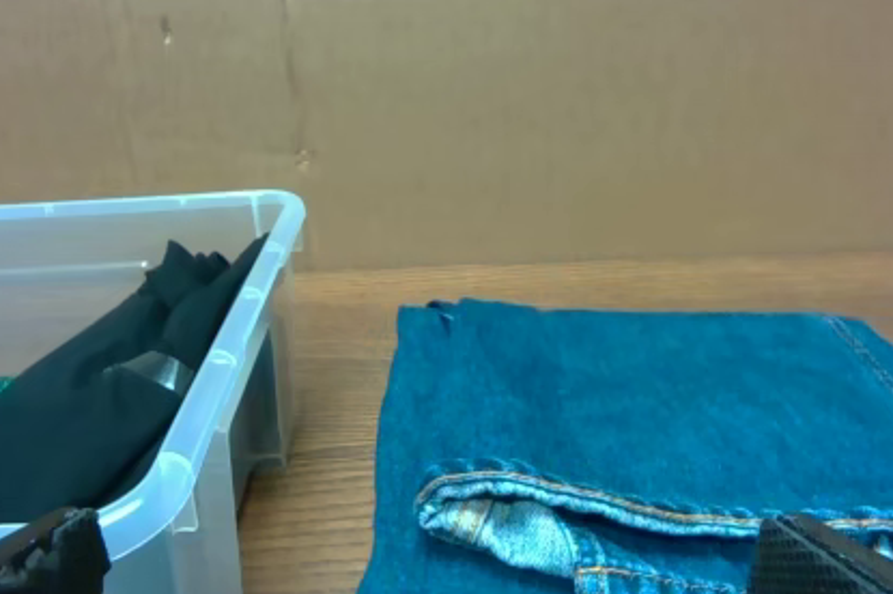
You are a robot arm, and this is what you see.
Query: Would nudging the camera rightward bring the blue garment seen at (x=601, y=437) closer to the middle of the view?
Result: Yes
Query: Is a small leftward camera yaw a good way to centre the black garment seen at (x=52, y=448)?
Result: Yes
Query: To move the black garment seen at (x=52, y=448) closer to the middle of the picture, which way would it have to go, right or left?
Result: Right
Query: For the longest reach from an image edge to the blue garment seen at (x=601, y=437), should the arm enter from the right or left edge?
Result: Left
